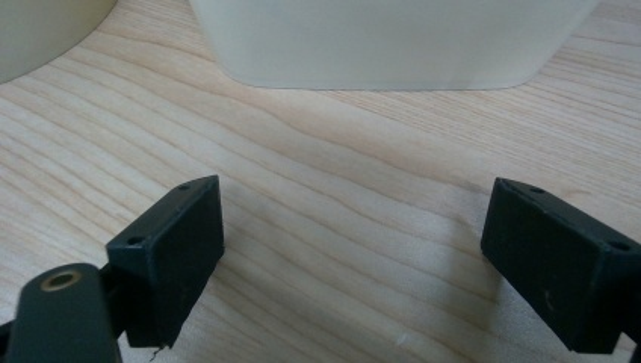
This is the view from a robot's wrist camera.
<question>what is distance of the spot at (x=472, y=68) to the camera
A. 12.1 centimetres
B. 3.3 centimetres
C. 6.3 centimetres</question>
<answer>A</answer>
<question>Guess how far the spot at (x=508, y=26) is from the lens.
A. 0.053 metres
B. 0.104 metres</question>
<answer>B</answer>
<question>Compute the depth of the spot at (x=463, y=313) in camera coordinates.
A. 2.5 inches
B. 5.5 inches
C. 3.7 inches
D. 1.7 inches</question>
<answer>C</answer>
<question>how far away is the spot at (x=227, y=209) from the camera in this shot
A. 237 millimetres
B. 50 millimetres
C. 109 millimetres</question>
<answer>C</answer>
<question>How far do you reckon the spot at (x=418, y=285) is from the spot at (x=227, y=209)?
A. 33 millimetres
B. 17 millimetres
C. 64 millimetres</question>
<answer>C</answer>
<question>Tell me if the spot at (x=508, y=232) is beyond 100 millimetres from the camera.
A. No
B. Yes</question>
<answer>A</answer>
